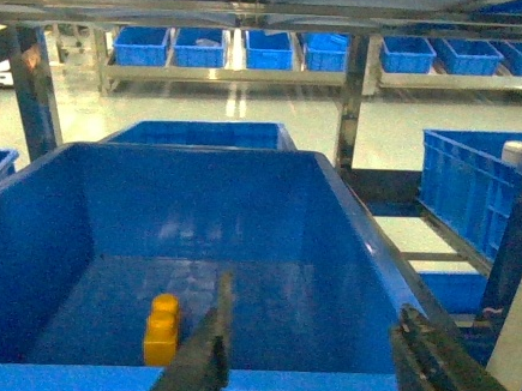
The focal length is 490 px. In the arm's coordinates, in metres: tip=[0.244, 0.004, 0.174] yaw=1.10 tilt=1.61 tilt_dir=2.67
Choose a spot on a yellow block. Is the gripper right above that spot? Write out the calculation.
Yellow block: pixel (162, 331)
Where the gripper would land: below the image
Offset right in the image ≈ -0.103 m
Offset up in the image ≈ 0.283 m
Image right, in the arm's axes = (cos(yaw), sin(yaw)) = (cos(1.10), sin(1.10)) = (0.454, 0.891)
Image up, in the arm's axes = (-sin(yaw), cos(yaw)) = (-0.891, 0.454)
Move = offset right × image right + offset up × image up = -0.103 × (0.454, 0.891) + 0.283 × (-0.891, 0.454) = (-0.299, 0.037) m
Goal = tip + move = (0.244, 0.004) + (-0.299, 0.037) = (-0.055, 0.041) m
Length of the move = √((-0.299)² + 0.037²) = 0.301 m
Lined up (within 0.02 m)? 0.301 ≥ 0.02, so no
